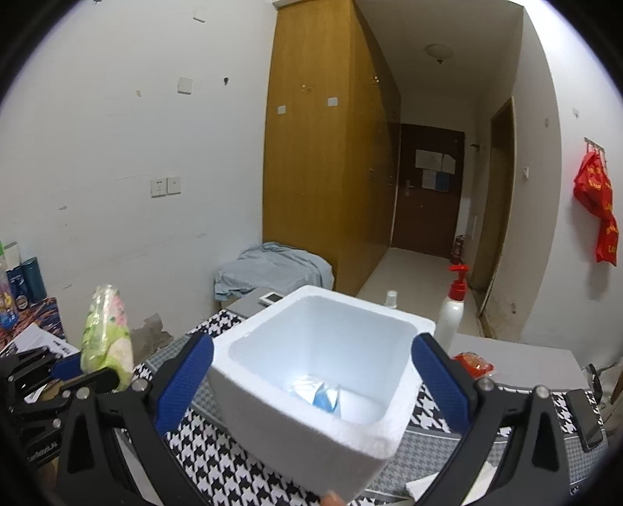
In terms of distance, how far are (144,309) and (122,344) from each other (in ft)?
3.275

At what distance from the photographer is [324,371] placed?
303 mm

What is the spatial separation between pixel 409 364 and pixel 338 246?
1.248m

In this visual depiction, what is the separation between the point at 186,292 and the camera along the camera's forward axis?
3.644 ft

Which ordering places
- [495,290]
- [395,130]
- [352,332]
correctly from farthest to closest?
1. [395,130]
2. [495,290]
3. [352,332]

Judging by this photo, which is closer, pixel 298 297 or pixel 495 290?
pixel 298 297

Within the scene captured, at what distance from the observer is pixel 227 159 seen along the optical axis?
116.3cm

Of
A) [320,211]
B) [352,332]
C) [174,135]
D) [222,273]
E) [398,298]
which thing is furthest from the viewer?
[398,298]

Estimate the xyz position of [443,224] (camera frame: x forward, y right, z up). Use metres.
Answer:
(3.119, 1.937, 0.597)

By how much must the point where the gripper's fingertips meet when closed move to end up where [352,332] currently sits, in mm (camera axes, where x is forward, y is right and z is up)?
(133, 44, -41)

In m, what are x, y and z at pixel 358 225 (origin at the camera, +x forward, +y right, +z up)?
(1.687, 0.330, 0.286)

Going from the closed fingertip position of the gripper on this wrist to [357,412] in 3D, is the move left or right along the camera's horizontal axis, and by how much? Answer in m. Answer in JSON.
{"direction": "right", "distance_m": 0.056}

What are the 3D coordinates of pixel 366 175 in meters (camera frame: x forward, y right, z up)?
(1.650, 0.399, 0.665)

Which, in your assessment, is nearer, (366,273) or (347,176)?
(347,176)

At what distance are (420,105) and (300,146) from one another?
8.960ft

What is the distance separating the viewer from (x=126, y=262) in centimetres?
77.3

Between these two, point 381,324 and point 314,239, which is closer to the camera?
point 381,324

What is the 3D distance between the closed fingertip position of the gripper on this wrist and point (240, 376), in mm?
70

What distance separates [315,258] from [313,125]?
79.0 centimetres

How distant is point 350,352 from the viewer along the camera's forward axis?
0.270m

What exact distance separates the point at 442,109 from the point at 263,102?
9.271 feet

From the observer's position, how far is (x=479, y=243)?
6.983 feet

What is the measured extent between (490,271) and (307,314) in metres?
2.591

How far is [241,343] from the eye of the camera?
0.647 feet

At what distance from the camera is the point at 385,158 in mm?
2233

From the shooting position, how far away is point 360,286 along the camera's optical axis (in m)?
2.177

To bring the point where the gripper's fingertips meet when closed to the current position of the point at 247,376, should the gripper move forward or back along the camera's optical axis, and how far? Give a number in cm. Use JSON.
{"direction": "forward", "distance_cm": 2.1}
